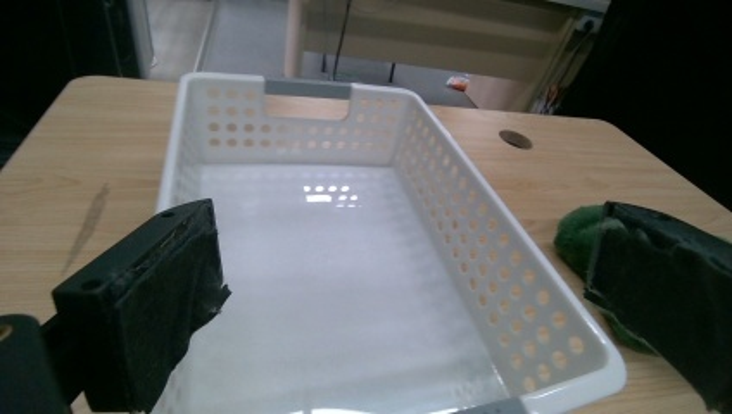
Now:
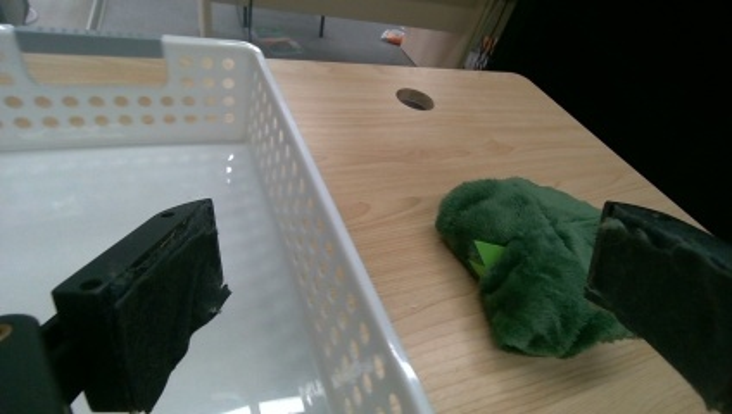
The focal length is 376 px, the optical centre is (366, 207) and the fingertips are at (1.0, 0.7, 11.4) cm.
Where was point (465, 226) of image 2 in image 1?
[585, 242]
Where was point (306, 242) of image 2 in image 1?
[472, 241]
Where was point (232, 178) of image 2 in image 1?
[385, 193]
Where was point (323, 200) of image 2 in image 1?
[499, 207]
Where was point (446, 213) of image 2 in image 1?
[566, 230]
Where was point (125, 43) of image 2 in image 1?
[325, 88]
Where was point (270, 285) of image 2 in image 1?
[425, 276]
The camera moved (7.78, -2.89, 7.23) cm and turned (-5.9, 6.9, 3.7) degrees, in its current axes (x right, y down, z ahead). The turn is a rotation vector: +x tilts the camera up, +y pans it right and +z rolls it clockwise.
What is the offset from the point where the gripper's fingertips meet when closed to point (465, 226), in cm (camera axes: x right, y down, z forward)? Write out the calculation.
Match in image 1: (585, 242)
Lens distortion: small
With the camera's turn undone = (585, 242) rotated by (5.9, -6.9, -3.7) degrees = (528, 190)
Shift in x = 528 - 465 = 63 px
Pixels from centre = 528 - 366 = 162 px
Depth = (focal length * move right - pixels from centre * move ahead) / shift = (376 * 7.78 - 162 * 7.23) / 63 = (2925.28 - 1171.26) / 63 = 1754.02 / 63 = 27.8 cm
Right of the camera = (x - centre x) * depth / focal length = (465 - 366) * 27.8 / 376 = 7.3 cm
Down from the camera = (y - centre y) * depth / focal length = (226 - 207) * 27.8 / 376 = 1.4 cm
From the fingertips = (right, down, depth) - fingertips = (7.3, 1.4, 27.8) - (1.0, 0.7, 11.4) = (6.3, 0.7, 16.4) cm
Between the fingers? no
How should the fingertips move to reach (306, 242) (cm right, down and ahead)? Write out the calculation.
Match in image 1: (472, 241)
Lens distortion: small
With the camera's turn undone = (472, 241) rotated by (5.9, -6.9, -3.7) degrees = (425, 197)
Shift in x = 425 - 306 = 119 px
Pixels from centre = 425 - 366 = 59 px
Depth = (focal length * move right - pixels from centre * move ahead) / shift = (376 * 7.78 - 59 * 7.23) / 119 = (2925.28 - 426.57) / 119 = 2498.71 / 119 = 21.0 cm
Right of the camera = (x - centre x) * depth / focal length = (306 - 366) * 21.0 / 376 = -3.4 cm
Down from the camera = (y - centre y) * depth / focal length = (242 - 207) * 21.0 / 376 = 2.0 cm
From the fingertips = (right, down, depth) - fingertips = (-3.4, 2.0, 21.0) - (1.0, 0.7, 11.4) = (-4.4, 1.3, 9.6) cm
Between the fingers? no
